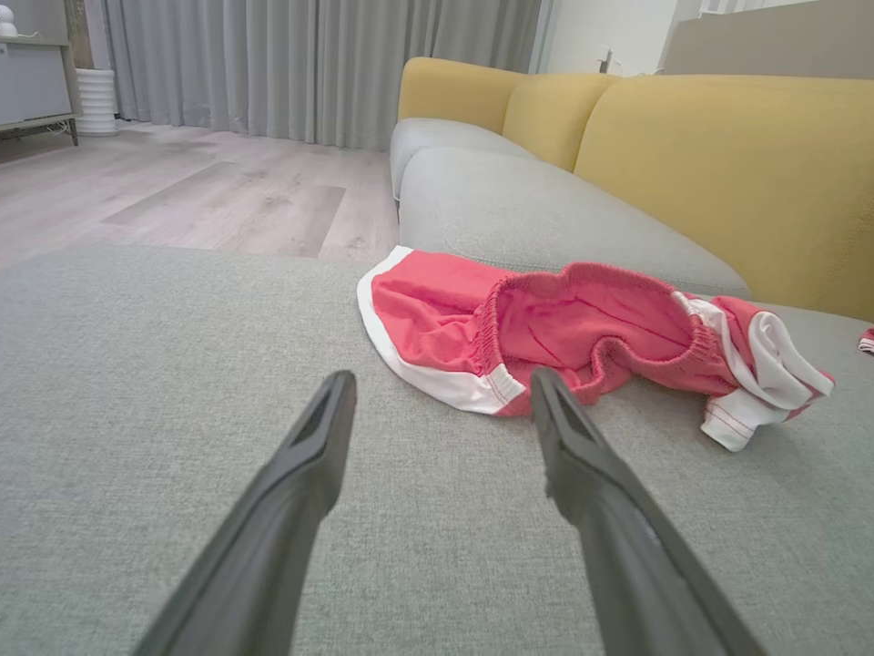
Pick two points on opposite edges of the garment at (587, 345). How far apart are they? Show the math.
Actual size ≈ 29.4 cm
Edge pixels: (360, 311), (833, 382)
Apparent size = √((833 − 360)² + (382 − 311)²) = 478 px
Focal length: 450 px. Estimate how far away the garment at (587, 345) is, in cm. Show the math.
Distance from the camera = focal length × actual size ÷ apparent size = 450 × 29.4 ÷ 478 = 27.7 cm
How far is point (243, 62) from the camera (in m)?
3.160
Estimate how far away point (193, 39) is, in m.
3.060
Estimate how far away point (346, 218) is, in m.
1.858
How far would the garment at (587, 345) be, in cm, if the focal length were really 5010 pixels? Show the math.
Distance from the camera = focal length × actual size ÷ apparent size = 5010 × 29.4 ÷ 478 = 308.1 cm
